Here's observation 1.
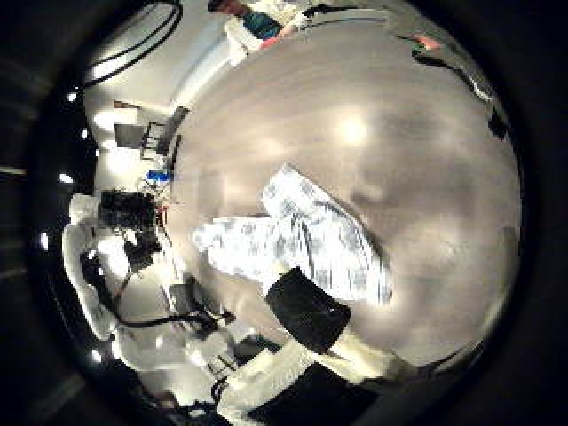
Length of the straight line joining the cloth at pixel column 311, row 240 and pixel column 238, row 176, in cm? 29.0 centimetres
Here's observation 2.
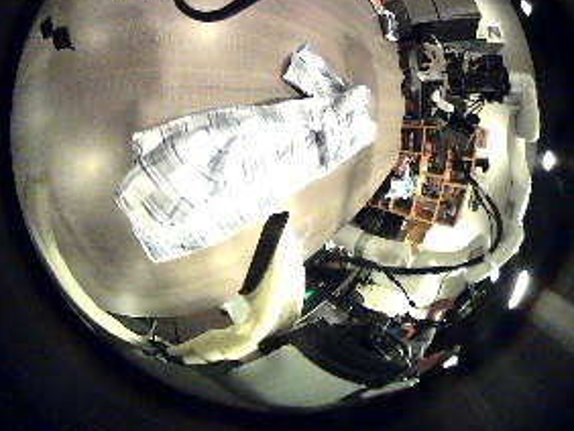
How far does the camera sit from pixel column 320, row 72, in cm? 20.5 centimetres
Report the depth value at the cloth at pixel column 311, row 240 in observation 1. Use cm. 22.5 centimetres
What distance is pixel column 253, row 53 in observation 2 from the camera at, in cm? 13.5 centimetres
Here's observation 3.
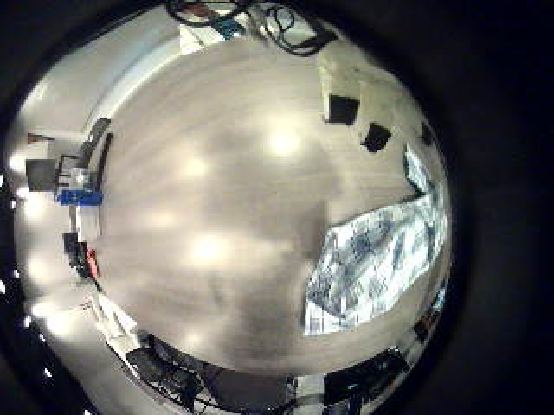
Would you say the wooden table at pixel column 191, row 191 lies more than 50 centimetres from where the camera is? nope
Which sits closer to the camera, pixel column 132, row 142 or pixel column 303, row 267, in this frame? pixel column 303, row 267
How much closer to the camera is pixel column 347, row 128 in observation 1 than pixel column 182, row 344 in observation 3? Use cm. 9.1 centimetres
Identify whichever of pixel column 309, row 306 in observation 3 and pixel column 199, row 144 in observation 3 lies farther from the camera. pixel column 199, row 144 in observation 3
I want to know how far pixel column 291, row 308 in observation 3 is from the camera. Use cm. 18.8 centimetres
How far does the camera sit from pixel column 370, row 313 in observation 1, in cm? 18.7 centimetres
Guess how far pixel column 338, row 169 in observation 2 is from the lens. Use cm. 38.5 centimetres
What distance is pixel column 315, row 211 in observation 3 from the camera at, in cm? 16.7 centimetres
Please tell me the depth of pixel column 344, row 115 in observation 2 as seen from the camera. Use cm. 22.3 centimetres
